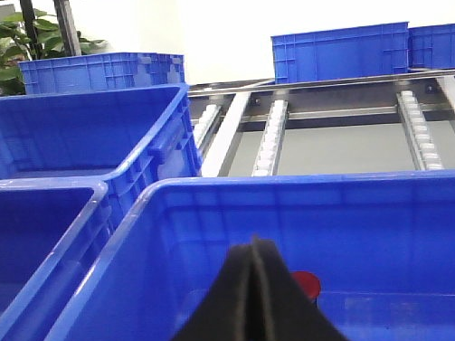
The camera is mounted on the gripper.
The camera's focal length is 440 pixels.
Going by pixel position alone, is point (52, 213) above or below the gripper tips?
above
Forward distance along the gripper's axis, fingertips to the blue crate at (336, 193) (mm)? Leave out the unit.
307
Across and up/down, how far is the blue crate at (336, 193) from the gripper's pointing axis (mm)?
right: 92 / down: 123
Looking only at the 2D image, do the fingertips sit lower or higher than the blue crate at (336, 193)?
lower
